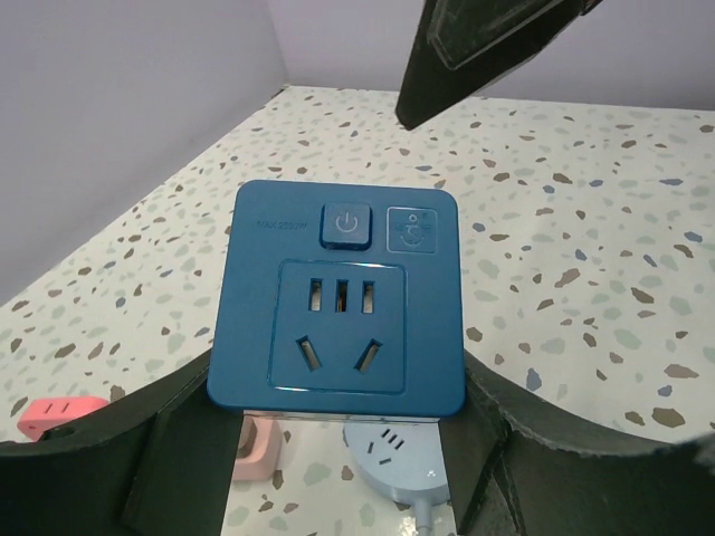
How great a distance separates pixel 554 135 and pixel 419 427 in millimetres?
445

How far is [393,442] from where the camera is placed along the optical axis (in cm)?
28.9

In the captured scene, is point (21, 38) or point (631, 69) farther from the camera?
point (631, 69)

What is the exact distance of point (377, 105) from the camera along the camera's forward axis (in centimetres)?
72.2

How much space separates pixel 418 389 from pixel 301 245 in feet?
0.146

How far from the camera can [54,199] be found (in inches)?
22.22

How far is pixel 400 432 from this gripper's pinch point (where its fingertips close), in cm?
17.1

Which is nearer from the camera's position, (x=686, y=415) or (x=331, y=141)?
(x=686, y=415)

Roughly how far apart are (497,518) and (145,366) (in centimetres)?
41.0

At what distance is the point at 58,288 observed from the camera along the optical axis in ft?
1.709

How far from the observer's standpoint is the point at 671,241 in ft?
1.327

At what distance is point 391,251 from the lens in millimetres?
108

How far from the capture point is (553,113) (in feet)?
1.991

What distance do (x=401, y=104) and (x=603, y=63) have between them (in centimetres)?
53.6

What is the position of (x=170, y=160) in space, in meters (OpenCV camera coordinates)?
(-0.314, -0.180, 0.700)

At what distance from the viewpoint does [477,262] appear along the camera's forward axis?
431 millimetres

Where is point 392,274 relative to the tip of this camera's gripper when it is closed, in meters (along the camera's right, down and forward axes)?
(0.015, -0.024, -0.042)

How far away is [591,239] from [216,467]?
0.418 metres

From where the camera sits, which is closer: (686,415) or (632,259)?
(686,415)

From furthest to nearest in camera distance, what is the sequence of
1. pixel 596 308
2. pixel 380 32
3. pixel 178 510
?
pixel 380 32, pixel 596 308, pixel 178 510

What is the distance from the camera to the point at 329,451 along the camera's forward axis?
322 millimetres

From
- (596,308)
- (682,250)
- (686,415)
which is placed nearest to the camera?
(686,415)

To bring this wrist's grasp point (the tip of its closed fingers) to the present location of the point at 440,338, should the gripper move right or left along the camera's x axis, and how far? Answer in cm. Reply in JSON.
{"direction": "right", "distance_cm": 2.6}

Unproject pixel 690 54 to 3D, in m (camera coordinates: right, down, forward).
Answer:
(0.411, -0.274, 0.543)

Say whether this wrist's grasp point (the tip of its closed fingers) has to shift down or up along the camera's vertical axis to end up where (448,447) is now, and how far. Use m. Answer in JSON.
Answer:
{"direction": "down", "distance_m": 0.024}

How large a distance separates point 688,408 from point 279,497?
0.957 ft

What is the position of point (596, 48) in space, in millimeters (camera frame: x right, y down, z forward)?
(315, -303, 586)
